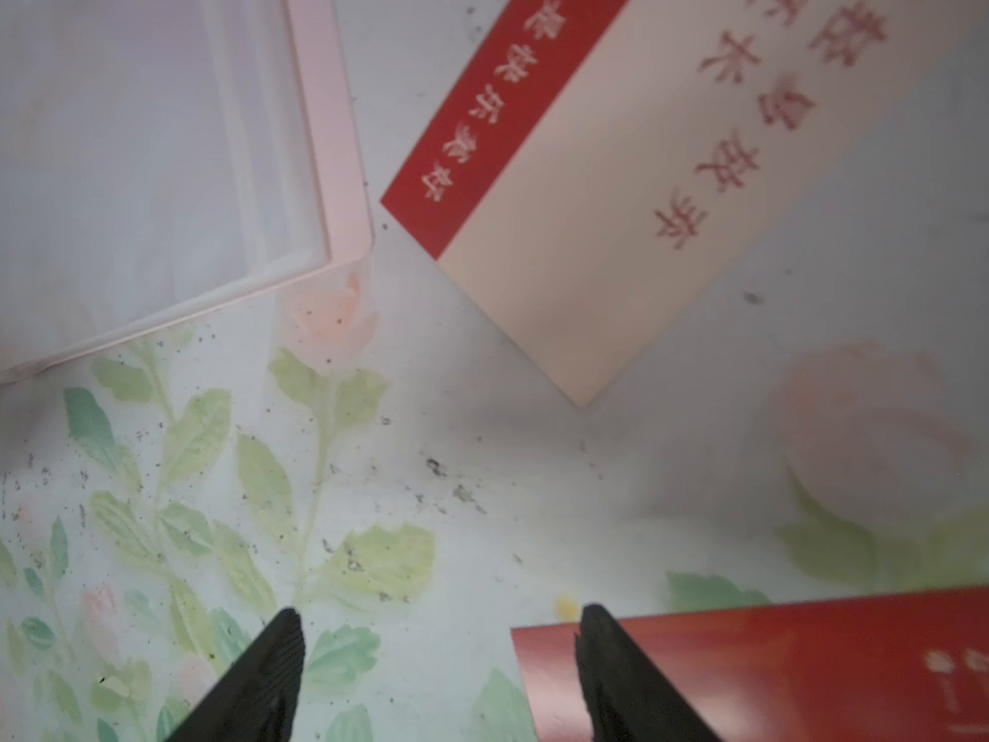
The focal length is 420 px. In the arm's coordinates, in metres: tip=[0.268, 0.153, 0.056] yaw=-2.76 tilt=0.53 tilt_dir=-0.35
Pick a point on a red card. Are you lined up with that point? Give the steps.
Red card: at (787, 667)
Where the gripper would land: (498, 534)
Gap right in the picture ≈ 0.079 m
Gap up in the picture ≈ -0.020 m
Picture right, in the arm's axes = (cos(yaw), sin(yaw)) = (cos(-2.76), sin(-2.76)) = (-0.928, -0.372)
Picture up, in the arm's axes = (-sin(yaw), cos(yaw)) = (0.372, -0.928)
Move = gap right * picture right + gap up * picture up = 0.079 * (-0.928, -0.372) + (-0.020) * (0.372, -0.928) = (-0.081, -0.011) m
Target = tip + move = (0.268, 0.153) + (-0.081, -0.011) = (0.187, 0.142) m
Distance to move = sqrt((-0.081)^2 + (-0.011)^2) = 0.082 m
Lined up (within 0.02 m)? 0.082 >= 0.02, so no
